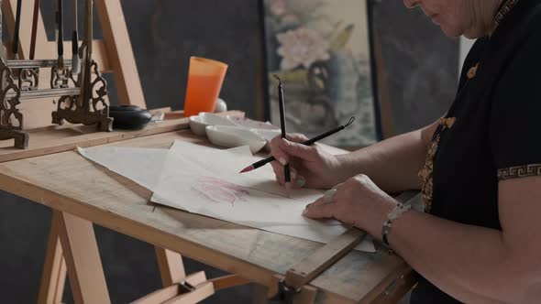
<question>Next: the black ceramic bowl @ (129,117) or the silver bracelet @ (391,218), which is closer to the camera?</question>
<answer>The silver bracelet is the nearer one.</answer>
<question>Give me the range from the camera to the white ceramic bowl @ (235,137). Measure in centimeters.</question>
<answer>Somewhere near 201.4 centimeters.</answer>
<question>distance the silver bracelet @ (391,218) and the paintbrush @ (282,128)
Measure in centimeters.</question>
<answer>About 40.1 centimeters.</answer>
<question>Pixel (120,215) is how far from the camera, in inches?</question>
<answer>Around 61.0 inches.</answer>
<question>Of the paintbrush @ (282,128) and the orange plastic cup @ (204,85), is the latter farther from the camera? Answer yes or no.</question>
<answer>yes</answer>
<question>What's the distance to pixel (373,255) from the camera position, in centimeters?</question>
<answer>Estimated at 149.1 centimeters.</answer>
